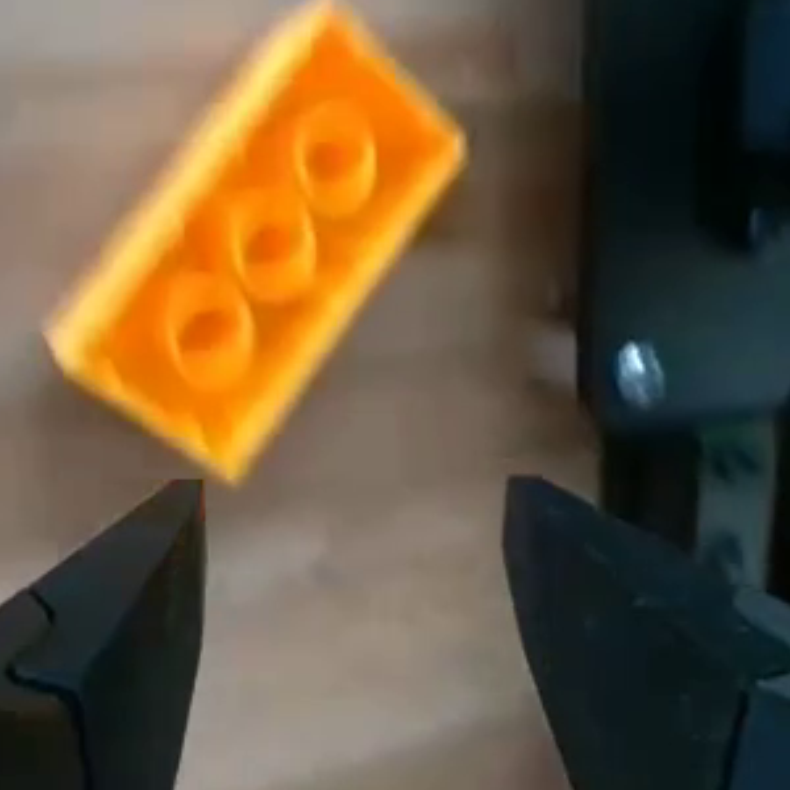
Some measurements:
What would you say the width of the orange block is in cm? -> Approx. 3.5 cm.
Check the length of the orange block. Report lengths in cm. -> Approx. 6.5 cm.
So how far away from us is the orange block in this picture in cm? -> Approx. 12.8 cm.
